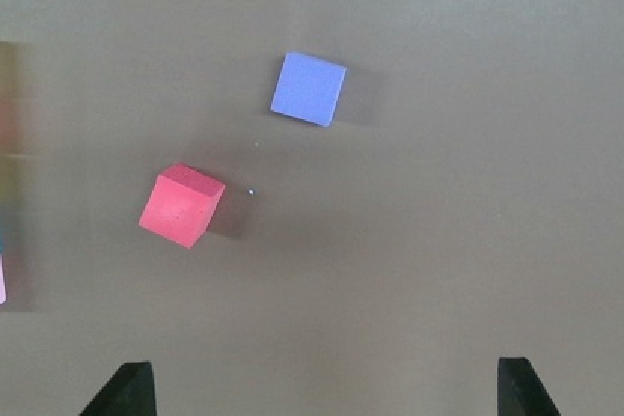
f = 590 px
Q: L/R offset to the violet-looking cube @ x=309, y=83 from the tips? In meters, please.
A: 0.040 to the left
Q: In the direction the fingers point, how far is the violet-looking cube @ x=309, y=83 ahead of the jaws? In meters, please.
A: 0.428
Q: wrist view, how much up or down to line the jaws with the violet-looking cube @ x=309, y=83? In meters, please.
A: 0.084 up
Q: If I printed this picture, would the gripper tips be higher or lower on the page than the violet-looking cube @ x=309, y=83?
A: lower
